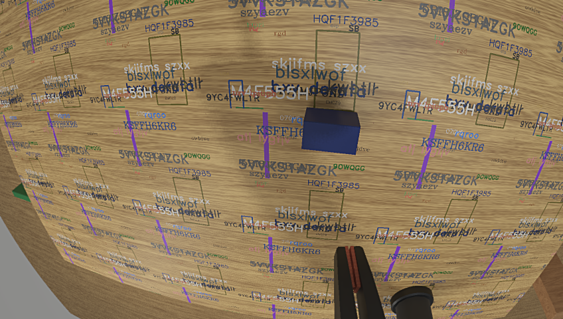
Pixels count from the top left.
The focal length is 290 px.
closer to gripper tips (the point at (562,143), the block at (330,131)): the block at (330,131)
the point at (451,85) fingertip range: 11 inches
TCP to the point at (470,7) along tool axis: 9 inches
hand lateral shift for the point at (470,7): 7 inches right
